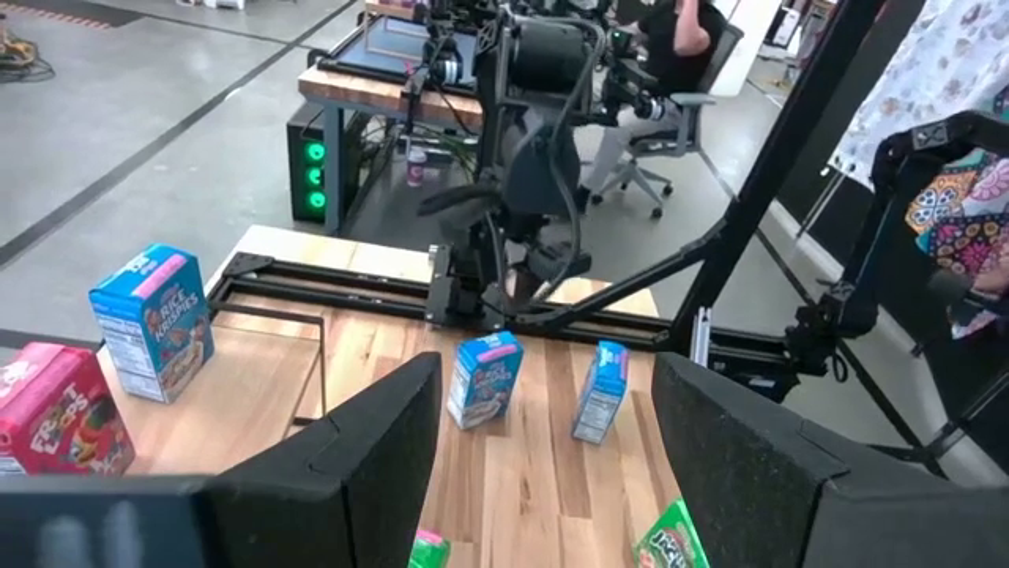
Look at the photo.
Figure out the length of the blue box @ (604, 388). Answer in millimetres.
Maybe 142 mm.
Can you estimate how wide the blue box @ (604, 388) actually is? Answer in millimetres.
Somewhere near 49 mm.
Of the red box @ (65, 436) and the green box @ (678, 538), which sits deeper in the scene?
The green box.
Camera-to-blue box @ (604, 388) range? Answer in millimetres.
638 mm from the camera.
The red box @ (65, 436) is how far from the green box @ (678, 538)? Answer in millimetres.
They're about 518 mm apart.
